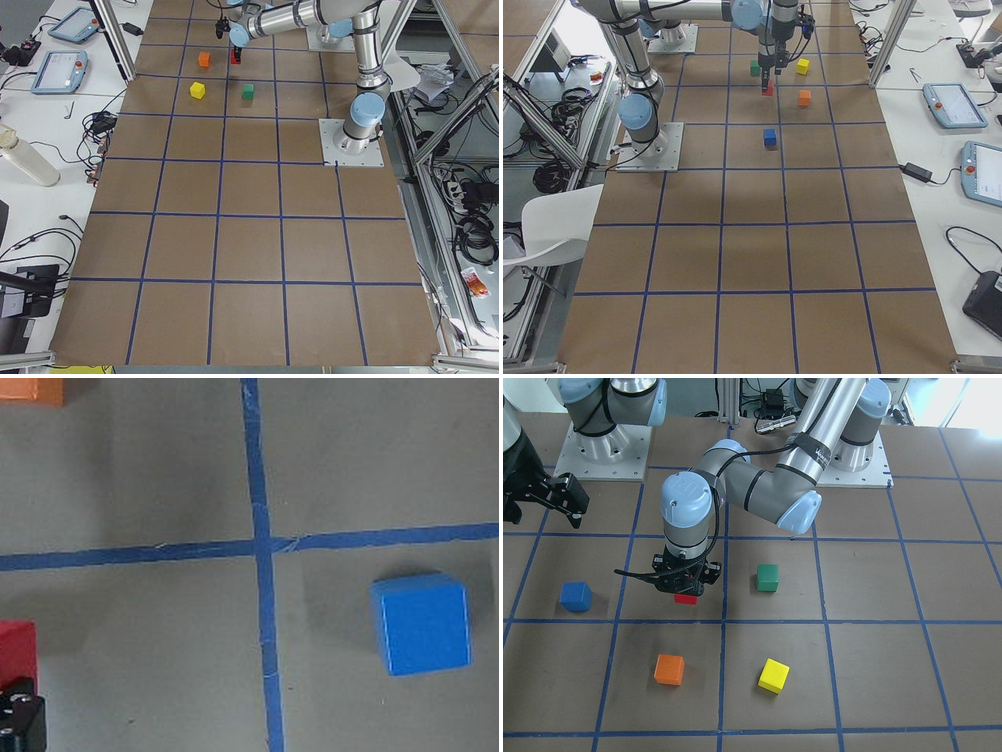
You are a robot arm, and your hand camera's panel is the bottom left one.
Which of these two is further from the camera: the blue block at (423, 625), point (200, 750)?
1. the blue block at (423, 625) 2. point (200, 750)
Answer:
2. point (200, 750)
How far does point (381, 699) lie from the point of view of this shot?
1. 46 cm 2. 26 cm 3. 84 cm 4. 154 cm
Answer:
1. 46 cm
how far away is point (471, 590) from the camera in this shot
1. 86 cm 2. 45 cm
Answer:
2. 45 cm
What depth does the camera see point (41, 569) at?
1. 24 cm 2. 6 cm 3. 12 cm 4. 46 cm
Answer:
4. 46 cm
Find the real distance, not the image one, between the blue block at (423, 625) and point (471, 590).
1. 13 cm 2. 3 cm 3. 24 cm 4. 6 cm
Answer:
4. 6 cm
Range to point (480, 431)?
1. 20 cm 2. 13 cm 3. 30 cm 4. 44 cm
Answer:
4. 44 cm
